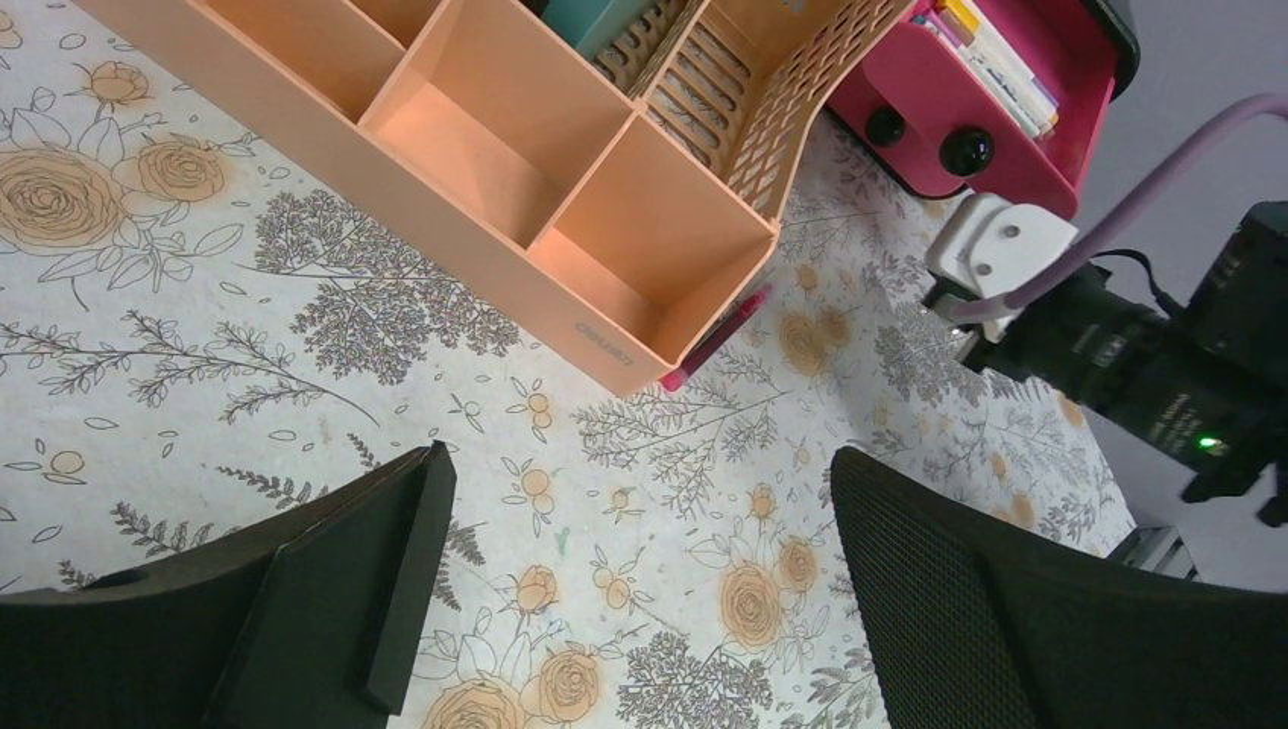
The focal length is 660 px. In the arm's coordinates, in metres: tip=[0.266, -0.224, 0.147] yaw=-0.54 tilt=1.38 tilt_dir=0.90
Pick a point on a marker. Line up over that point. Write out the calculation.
Marker: at (745, 318)
Where the gripper would land: (443, 550)
Error right in the picture ≈ 0.153 m
Error up in the picture ≈ 0.150 m
Picture right, in the arm's axes = (cos(yaw), sin(yaw)) = (cos(-0.54), sin(-0.54)) = (0.858, -0.514)
Picture up, in the arm's axes = (-sin(yaw), cos(yaw)) = (0.514, 0.858)
Move = error right × picture right + error up × picture up = 0.153 × (0.858, -0.514) + 0.150 × (0.514, 0.858) = (0.208, 0.050) m
Target = tip + move = (0.266, -0.224) + (0.208, 0.050) = (0.474, -0.174) m
Length of the move = √(0.208² + 0.050²) = 0.214 m
Lined up to begin with (within 0.02 m)? 0.214 ≥ 0.02, so no
